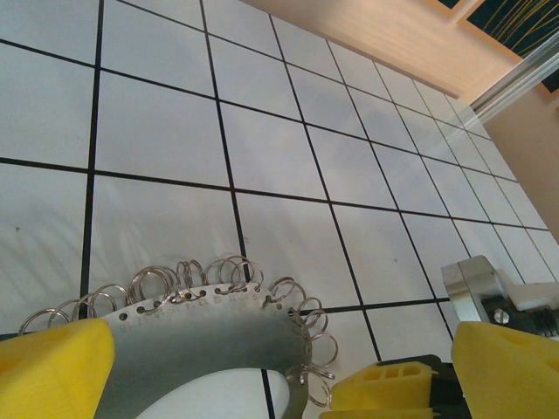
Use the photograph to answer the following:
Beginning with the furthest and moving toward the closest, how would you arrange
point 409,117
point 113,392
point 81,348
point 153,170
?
point 409,117
point 153,170
point 113,392
point 81,348

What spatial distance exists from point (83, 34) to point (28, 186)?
0.152m

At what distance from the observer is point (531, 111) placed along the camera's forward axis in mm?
698

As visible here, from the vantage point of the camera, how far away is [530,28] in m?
0.622

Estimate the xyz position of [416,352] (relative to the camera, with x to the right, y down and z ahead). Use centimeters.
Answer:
(11.4, 11.6, 28.4)

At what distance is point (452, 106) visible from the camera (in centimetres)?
66.4

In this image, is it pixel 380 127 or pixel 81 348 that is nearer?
pixel 81 348

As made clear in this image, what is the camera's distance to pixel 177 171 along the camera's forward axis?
0.255 meters

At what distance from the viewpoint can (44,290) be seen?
174 millimetres

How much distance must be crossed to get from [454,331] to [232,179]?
249 mm

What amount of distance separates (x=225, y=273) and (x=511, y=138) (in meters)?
0.750

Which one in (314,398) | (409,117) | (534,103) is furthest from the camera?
(534,103)

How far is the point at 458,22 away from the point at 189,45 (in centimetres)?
48.0

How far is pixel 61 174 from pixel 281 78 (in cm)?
26.4

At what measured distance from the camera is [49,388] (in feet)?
0.230

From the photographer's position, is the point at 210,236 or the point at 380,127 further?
the point at 380,127

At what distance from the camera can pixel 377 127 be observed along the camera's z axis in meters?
0.455

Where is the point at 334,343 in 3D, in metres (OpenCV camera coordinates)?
(0.040, 0.095, 0.247)

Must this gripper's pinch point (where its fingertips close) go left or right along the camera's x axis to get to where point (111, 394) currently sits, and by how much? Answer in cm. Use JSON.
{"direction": "left", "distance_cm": 8.2}

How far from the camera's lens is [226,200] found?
26.4 centimetres

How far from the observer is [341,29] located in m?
0.531

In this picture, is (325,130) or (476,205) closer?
(325,130)

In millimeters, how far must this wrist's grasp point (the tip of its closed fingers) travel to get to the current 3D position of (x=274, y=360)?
137

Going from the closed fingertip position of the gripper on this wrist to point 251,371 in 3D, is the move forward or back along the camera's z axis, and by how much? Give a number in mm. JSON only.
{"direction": "forward", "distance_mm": 113}

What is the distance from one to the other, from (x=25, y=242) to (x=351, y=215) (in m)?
0.255

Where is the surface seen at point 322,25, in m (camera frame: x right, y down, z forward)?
(0.068, -0.281, 0.520)

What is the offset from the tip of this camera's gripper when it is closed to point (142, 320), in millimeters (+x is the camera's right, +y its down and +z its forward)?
(-76, 27, 97)
